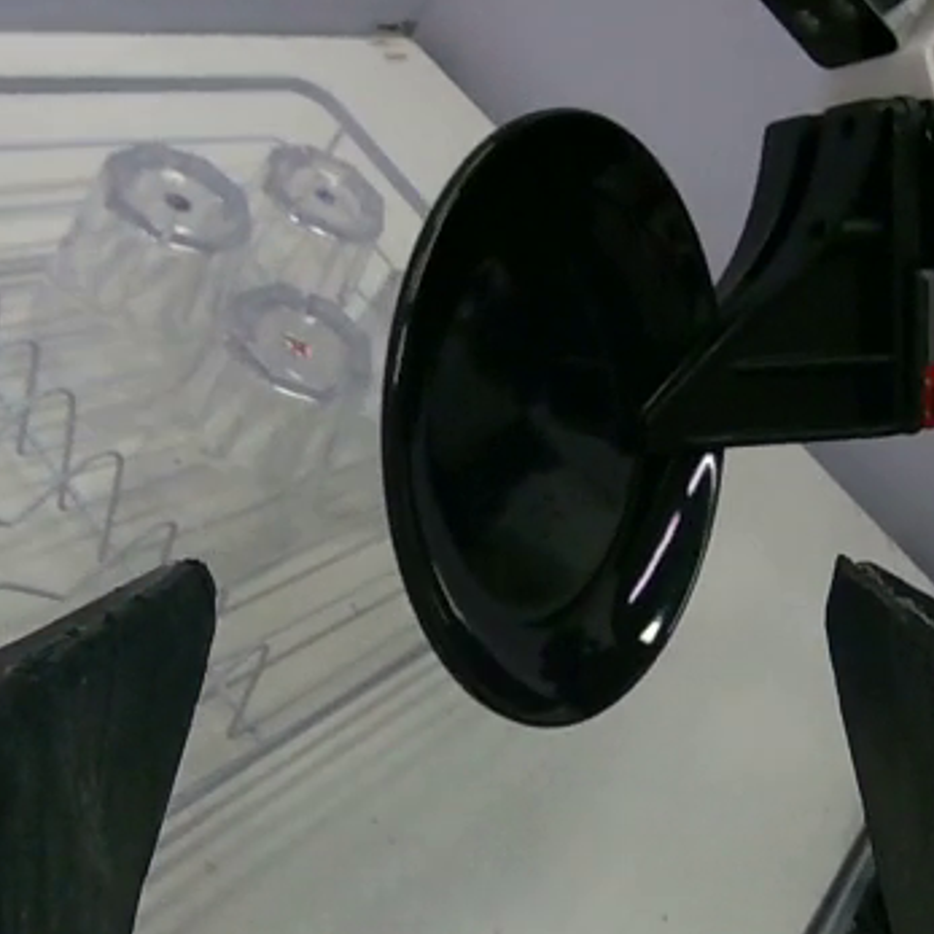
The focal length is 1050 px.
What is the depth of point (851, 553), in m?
0.805
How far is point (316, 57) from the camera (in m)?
0.831
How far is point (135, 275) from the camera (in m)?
0.457
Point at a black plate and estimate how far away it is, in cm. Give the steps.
Position in the image: (558, 292)
Opposite edges: (551, 114), (551, 725)
Apparent size = 725 - 114 = 611 px
Actual size ≈ 14.3 cm
Depth = focal length · actual size / apparent size = 1050 · 14.3 / 611 = 24.6 cm
